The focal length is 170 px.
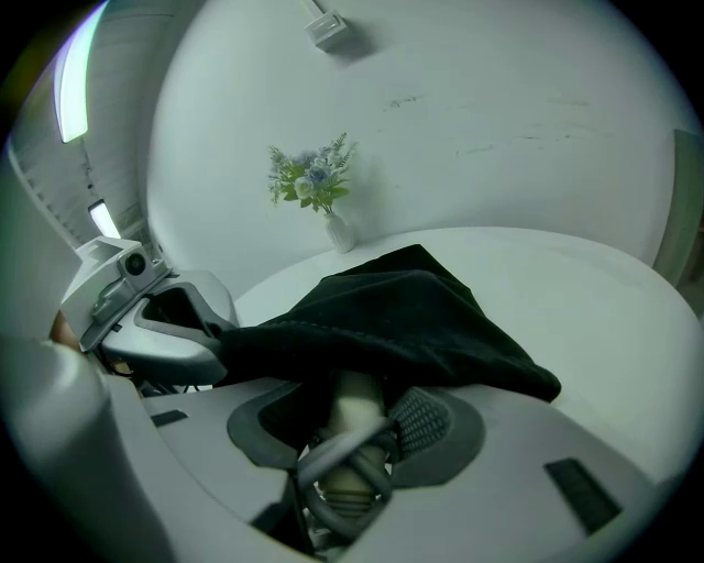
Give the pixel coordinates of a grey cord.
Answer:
(336, 459)

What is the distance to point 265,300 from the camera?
521mm

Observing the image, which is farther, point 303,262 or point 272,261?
point 272,261

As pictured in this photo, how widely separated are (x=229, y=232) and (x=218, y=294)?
0.919 m

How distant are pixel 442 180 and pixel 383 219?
18.9 cm

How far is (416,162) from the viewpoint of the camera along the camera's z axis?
13.21 inches

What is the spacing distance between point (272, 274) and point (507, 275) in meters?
0.912

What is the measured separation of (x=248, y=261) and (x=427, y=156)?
0.947 m

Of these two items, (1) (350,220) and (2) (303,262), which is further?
(2) (303,262)

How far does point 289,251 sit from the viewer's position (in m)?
0.672

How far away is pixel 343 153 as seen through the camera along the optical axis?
14.77 inches

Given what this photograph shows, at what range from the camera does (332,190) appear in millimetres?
343

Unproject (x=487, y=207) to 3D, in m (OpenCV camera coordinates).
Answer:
(0.331, -0.190, 0.328)

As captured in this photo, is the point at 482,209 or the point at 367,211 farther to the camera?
the point at 367,211

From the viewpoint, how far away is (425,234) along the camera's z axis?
1.290ft

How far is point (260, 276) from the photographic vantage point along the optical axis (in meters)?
0.880

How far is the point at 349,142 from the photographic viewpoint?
35.4 centimetres

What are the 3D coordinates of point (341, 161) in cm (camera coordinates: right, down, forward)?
(-3.2, -29.4, 34.6)

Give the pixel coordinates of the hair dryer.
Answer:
(351, 408)
